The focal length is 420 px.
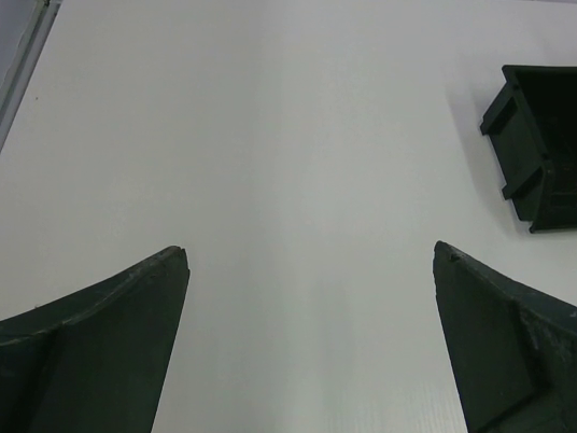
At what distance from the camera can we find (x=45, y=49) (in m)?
0.526

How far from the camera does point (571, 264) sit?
0.422 metres

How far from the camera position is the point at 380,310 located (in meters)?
0.392

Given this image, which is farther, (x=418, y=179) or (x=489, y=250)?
(x=418, y=179)

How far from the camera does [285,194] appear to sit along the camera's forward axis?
44.5 centimetres

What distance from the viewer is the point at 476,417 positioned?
0.109 meters

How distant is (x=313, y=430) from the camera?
34.4cm

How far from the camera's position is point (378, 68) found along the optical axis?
53.9cm

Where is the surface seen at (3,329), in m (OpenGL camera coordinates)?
(-0.052, -0.021, -0.079)

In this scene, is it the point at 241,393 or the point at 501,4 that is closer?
the point at 241,393

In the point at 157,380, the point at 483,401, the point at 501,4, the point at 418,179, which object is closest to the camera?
the point at 483,401

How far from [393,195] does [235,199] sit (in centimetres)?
16.9

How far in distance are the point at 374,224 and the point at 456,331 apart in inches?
12.39

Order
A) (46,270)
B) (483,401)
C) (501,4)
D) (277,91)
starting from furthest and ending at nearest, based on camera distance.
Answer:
1. (501,4)
2. (277,91)
3. (46,270)
4. (483,401)

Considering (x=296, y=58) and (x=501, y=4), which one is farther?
(x=501, y=4)

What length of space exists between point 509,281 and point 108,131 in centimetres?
46.2

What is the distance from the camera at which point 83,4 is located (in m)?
0.567

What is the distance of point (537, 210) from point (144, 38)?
19.95 inches

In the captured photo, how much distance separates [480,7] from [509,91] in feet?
0.859

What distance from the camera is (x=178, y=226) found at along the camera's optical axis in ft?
1.385

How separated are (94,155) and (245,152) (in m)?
0.162

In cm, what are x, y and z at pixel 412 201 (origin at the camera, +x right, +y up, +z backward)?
(13.4, 1.6, -44.8)

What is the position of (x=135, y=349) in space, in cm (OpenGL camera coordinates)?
(-3.8, -3.3, -10.8)
